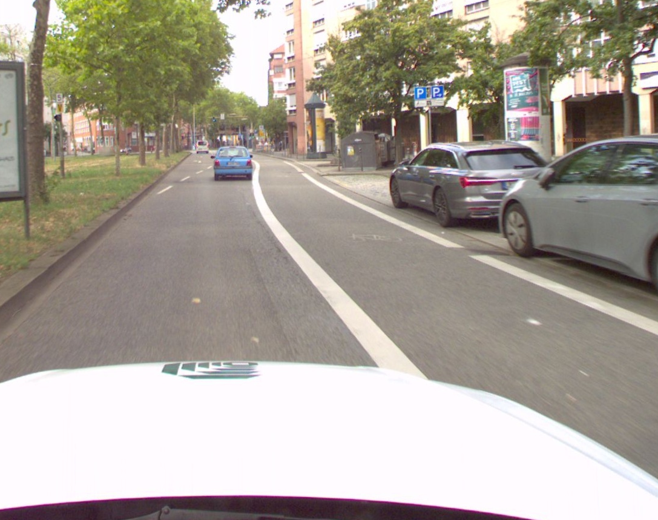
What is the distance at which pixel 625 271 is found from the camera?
6.62 m

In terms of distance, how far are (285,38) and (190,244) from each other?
54611 mm

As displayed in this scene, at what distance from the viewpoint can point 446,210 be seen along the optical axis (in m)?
10.8

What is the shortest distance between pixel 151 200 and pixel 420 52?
1589 cm

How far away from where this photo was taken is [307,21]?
55097mm

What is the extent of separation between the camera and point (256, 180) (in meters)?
23.3

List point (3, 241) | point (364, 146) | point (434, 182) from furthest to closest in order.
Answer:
point (364, 146), point (434, 182), point (3, 241)

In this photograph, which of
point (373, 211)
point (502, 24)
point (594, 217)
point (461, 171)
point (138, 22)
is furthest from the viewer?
point (502, 24)

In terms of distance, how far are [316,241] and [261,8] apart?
7.28 meters

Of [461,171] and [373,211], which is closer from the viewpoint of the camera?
[461,171]

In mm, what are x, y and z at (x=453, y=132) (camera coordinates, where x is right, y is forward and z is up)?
(8982, 45931, 9455)

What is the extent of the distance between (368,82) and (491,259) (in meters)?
18.5

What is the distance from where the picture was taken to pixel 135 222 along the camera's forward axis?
35.5 ft

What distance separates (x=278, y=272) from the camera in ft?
23.1

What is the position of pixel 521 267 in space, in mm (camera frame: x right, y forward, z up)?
(2172, 7728, -26)

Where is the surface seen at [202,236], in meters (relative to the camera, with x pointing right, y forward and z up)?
(-2.08, 9.53, 0.35)

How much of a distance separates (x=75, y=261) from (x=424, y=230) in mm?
5907

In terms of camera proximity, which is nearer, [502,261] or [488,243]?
[502,261]

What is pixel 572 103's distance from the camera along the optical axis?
125ft

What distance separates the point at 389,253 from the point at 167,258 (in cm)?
298

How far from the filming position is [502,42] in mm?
30937

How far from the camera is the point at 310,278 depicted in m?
6.74

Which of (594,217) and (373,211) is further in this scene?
(373,211)
